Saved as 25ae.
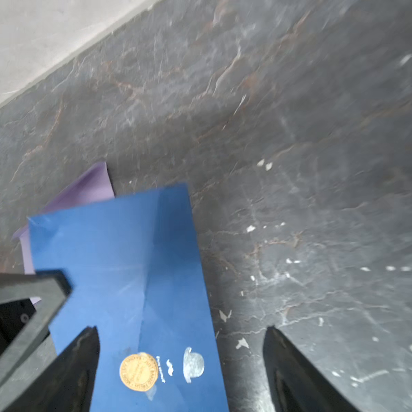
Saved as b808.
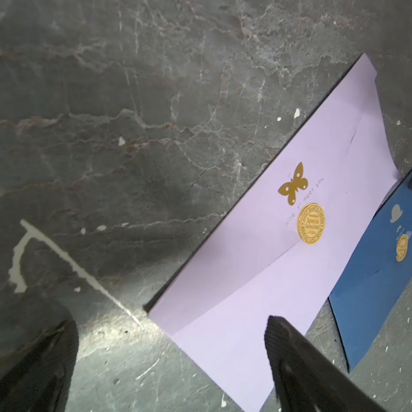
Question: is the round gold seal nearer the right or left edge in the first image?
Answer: Left.

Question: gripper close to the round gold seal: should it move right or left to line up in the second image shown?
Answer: Right.

